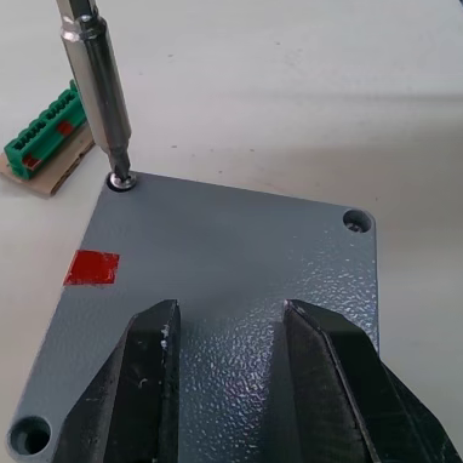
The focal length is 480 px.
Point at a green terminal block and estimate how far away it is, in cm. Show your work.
Location: (39, 139)
Endpoints: (35, 119), (61, 144)
Apparent span = sqrt((61 - 35)**2 + (144 - 119)**2) = 36 px
True span ~ 1.4 cm
Depth = focal length * true span / apparent span = 480 * 1.4 / 36 = 18.7 cm
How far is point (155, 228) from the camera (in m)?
0.124
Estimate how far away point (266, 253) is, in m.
0.120
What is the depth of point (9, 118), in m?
0.212
